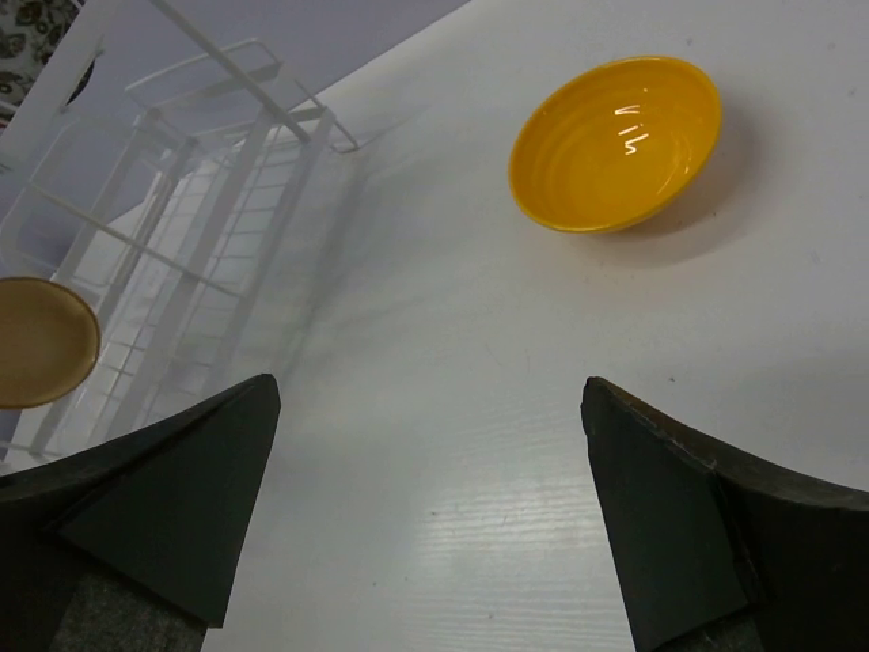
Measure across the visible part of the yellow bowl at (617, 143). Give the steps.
Physical span ≈ 12.5 cm
Edges: (538, 221), (693, 66)
Span in the image = √((693 − 538)² + (221 − 66)²) = 219 px
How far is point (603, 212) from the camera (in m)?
0.347
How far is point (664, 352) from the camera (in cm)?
30.3
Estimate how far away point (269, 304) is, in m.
0.520
